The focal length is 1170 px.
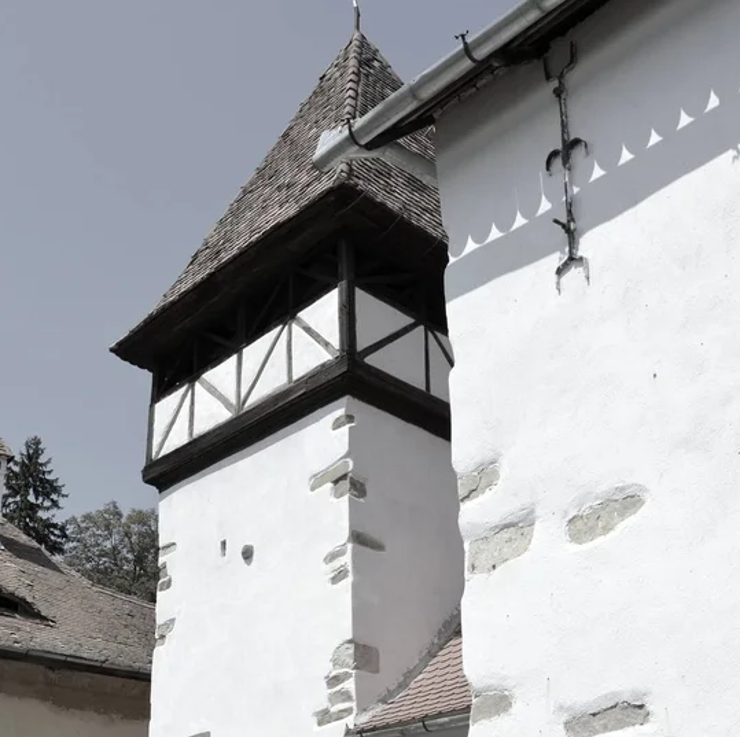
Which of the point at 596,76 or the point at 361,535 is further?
the point at 361,535

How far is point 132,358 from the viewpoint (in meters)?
12.1

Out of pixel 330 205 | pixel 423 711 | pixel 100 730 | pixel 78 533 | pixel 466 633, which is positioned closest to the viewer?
pixel 466 633

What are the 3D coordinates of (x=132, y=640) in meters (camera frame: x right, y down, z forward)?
(-2.77, 3.17, 13.68)

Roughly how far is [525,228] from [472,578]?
4.87 ft

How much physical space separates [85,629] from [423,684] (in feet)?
19.8

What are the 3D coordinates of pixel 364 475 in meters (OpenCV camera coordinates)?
(-0.04, 0.85, 9.29)

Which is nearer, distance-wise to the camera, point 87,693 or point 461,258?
point 461,258

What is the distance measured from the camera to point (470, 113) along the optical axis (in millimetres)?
5485

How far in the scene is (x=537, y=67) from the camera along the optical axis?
205 inches

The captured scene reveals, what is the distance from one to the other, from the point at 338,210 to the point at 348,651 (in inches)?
146

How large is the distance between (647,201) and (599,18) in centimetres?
100

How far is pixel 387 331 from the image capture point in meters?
10.1

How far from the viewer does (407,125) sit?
18.1ft

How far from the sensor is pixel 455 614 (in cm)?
959

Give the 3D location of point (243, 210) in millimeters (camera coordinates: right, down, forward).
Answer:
(-1331, -1664, 12329)

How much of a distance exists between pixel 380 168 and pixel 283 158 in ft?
6.61

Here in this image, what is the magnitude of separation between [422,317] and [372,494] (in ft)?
6.47

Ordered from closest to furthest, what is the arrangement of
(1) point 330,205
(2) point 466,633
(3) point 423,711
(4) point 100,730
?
(2) point 466,633 → (3) point 423,711 → (1) point 330,205 → (4) point 100,730

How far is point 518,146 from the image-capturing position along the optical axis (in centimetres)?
518

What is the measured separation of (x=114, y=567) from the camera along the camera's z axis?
3451cm

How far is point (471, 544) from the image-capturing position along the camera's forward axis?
4697 millimetres
